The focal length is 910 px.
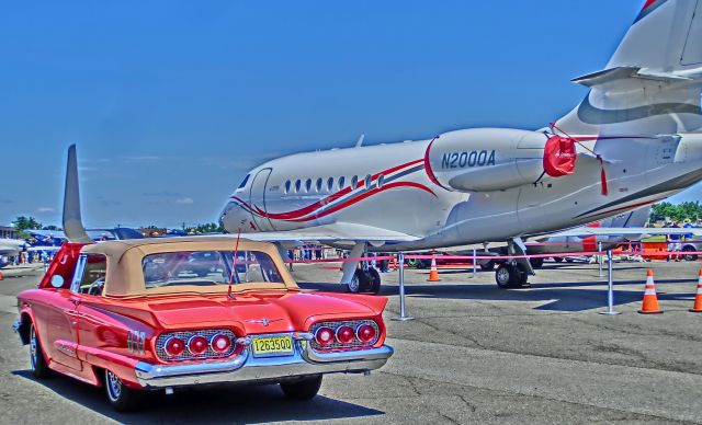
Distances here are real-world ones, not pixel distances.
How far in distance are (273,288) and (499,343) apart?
15.1 feet

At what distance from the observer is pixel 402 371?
9.66m

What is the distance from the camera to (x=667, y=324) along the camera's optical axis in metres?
13.9

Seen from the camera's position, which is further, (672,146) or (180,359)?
(672,146)

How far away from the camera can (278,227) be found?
1020 inches

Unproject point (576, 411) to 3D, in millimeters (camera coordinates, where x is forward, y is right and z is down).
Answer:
(7422, 1835, 1620)

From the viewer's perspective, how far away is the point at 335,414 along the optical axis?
747 cm

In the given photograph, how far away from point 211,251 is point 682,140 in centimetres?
1176

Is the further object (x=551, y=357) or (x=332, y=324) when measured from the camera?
(x=551, y=357)

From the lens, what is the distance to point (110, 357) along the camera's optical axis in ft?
23.3

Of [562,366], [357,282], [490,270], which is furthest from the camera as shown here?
[490,270]

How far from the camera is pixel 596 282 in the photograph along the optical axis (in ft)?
82.8

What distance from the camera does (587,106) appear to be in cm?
1886

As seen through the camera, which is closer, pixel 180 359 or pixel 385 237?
pixel 180 359

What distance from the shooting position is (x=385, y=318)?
599 inches

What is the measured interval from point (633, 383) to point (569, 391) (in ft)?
2.76

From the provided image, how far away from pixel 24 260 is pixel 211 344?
185 feet

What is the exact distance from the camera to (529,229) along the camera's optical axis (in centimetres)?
1995

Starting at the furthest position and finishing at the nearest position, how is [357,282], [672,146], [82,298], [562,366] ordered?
[357,282], [672,146], [562,366], [82,298]

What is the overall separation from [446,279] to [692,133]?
1213 centimetres

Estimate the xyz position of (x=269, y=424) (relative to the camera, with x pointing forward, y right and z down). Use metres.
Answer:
(7.06, -0.63, 1.64)

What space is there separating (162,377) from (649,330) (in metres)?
8.79

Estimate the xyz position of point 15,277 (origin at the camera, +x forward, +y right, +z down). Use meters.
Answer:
(33.78, -12.41, 2.42)
